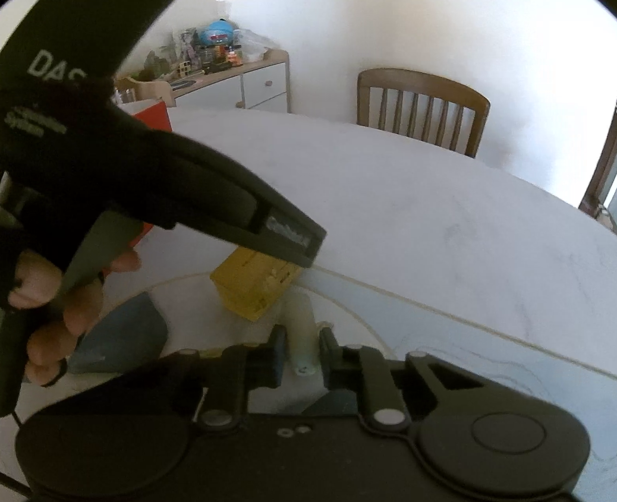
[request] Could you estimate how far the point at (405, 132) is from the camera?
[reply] Relative to the camera, the point at (405, 132) sits at a depth of 865 mm.
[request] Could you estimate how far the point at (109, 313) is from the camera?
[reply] Relative to the camera, the point at (109, 313) sits at a depth of 174 mm.
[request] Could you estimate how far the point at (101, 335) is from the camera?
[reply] Relative to the camera, the point at (101, 335) sits at a depth of 160 mm.
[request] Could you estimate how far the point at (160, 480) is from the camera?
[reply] Relative to the camera, the point at (160, 480) sits at a depth of 33 mm.
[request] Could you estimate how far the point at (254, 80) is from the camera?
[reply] Relative to the camera, the point at (254, 80) sits at a depth of 782 mm.
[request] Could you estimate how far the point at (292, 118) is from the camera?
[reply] Relative to the camera, the point at (292, 118) sits at a depth of 435 mm.
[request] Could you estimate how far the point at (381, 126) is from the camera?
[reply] The point at (381, 126) is at a depth of 861 mm.
